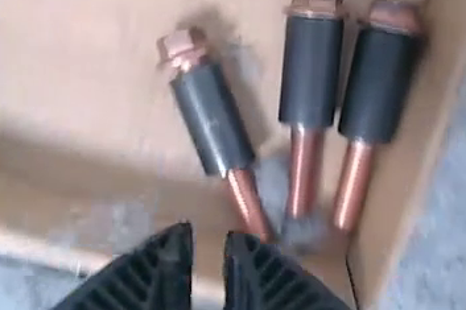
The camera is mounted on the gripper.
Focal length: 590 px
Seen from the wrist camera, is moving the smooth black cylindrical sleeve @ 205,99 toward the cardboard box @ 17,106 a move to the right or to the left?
Left
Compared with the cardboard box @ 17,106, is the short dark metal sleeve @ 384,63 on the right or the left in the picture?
Right
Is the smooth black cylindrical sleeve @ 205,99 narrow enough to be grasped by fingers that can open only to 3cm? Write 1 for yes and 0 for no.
1
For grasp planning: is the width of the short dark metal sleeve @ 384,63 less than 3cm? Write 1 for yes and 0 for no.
1
